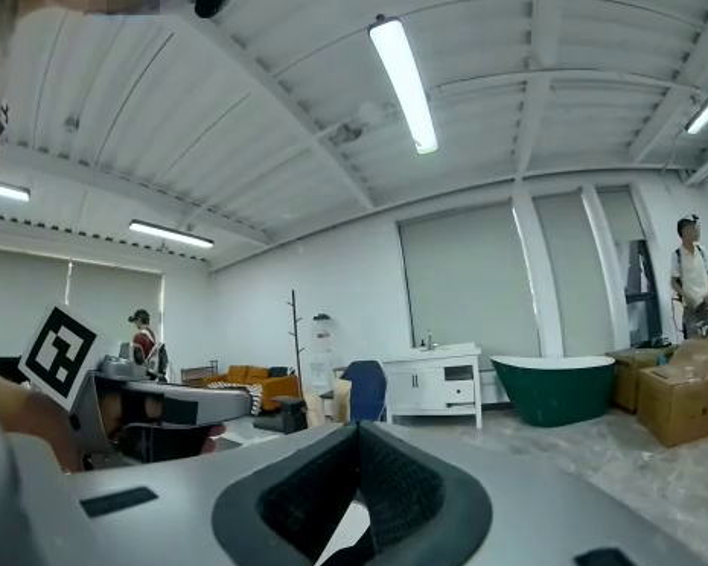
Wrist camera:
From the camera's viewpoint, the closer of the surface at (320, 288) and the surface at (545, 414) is the surface at (545, 414).
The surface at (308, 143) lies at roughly 6.2 ft from the camera.
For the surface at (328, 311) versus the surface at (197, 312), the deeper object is the surface at (197, 312).
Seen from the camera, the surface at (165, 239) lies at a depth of 11.1 ft.
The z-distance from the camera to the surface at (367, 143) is 7.3 ft.
